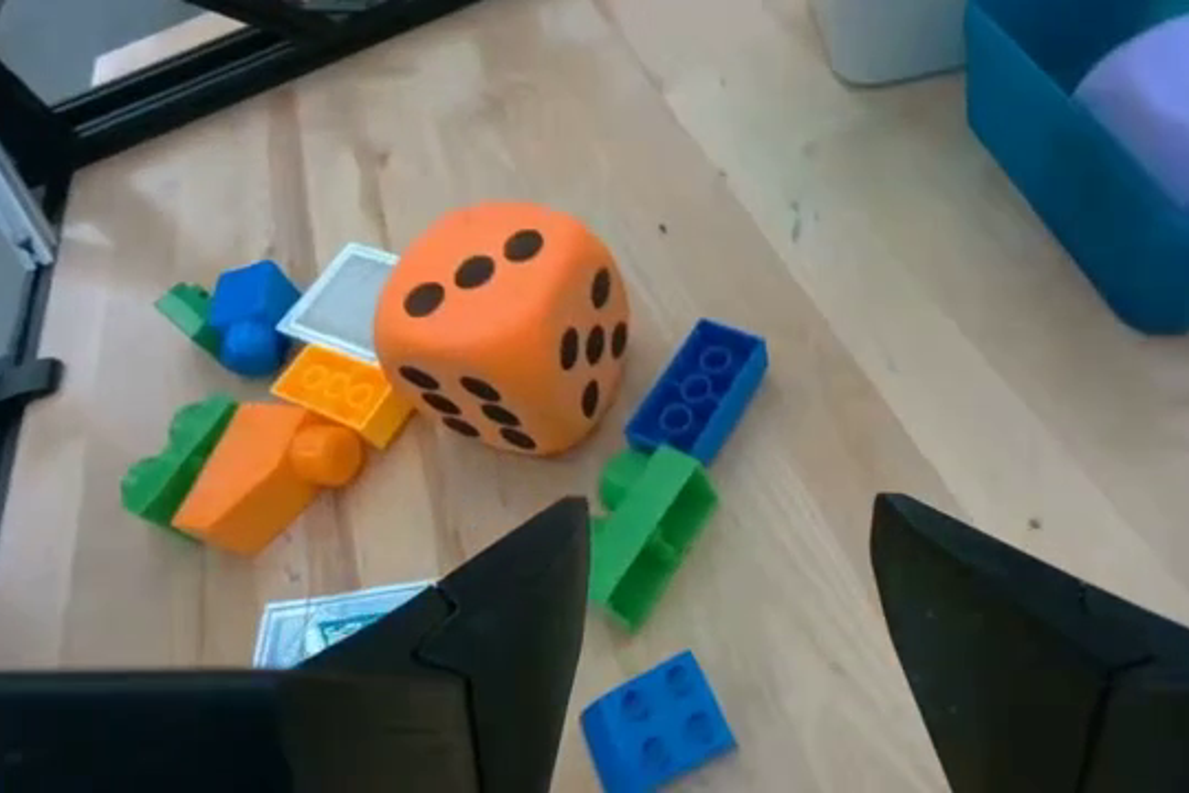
[request] In an unmirrored copy of the camera image, which side of the green brick at (159, 481) would the large orange dotted foam die at (503, 329) appear on: left or right?
[reply] right
[request] From the camera's viewpoint, should the large orange dotted foam die at (503, 329) be moved left or right to close the sideways gap to the green brick at (159, 481)?
[reply] left
